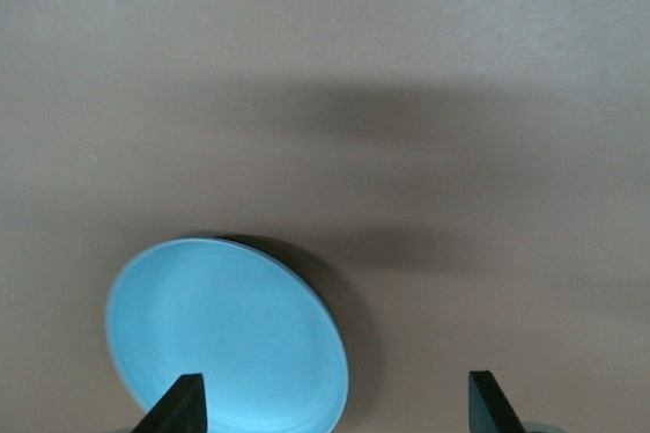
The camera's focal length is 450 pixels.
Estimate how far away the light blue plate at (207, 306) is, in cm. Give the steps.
True span: about 20.4 cm
Edge pixels: (122, 272), (336, 422)
Apparent span = sqrt((336 - 122)^2 + (422 - 272)^2) = 261 px
Distance = focal length * true span / apparent span = 450 * 20.4 / 261 = 35.2 cm
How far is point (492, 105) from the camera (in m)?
0.271
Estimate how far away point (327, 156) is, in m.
0.303
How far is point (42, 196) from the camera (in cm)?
36.5
